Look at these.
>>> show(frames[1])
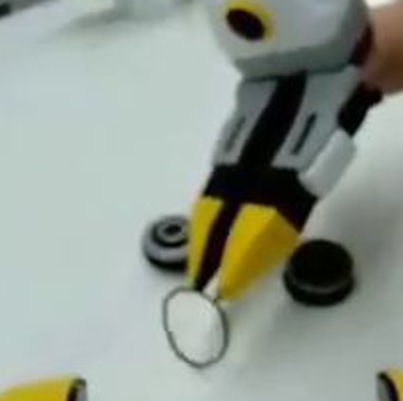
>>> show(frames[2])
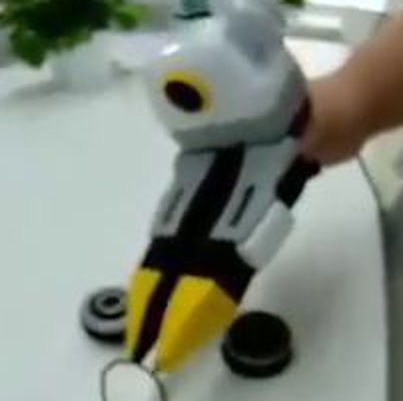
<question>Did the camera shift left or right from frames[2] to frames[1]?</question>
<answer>left</answer>
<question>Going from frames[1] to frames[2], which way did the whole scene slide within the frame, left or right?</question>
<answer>left</answer>
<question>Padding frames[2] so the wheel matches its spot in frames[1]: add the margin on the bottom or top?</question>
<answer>bottom</answer>
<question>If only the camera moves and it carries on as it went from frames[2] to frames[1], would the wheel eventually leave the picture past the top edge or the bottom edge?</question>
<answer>the top edge</answer>
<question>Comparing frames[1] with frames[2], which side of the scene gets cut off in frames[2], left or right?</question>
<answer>left</answer>
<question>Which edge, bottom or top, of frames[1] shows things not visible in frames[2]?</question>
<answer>bottom</answer>
